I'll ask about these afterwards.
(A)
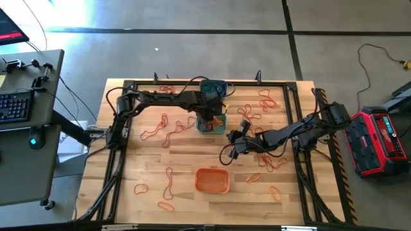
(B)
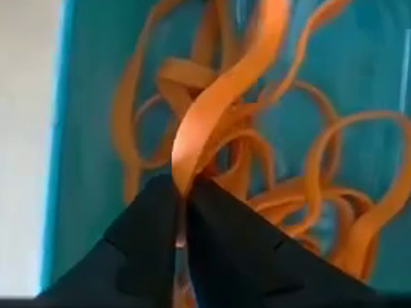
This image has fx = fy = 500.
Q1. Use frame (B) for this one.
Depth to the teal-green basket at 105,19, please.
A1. 12.2 cm

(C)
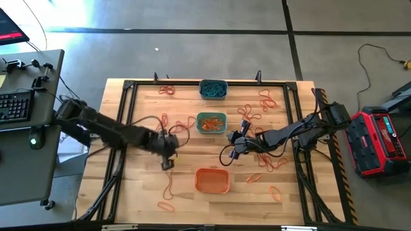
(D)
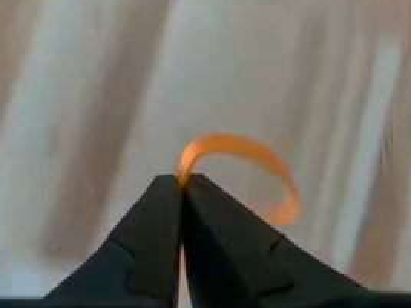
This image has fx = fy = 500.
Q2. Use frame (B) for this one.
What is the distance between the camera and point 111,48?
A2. 12.9 cm

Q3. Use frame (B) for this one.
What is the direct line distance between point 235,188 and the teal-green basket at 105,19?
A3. 6.4 cm

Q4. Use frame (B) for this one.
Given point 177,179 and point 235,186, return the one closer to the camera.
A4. Point 177,179

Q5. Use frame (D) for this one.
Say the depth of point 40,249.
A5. 16.6 cm

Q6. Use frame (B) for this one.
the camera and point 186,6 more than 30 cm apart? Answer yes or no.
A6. No

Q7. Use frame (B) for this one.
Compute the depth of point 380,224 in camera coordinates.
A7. 15.7 cm

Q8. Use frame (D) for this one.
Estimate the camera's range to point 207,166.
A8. 17.8 cm

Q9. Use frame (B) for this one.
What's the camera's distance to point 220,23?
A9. 15.1 cm

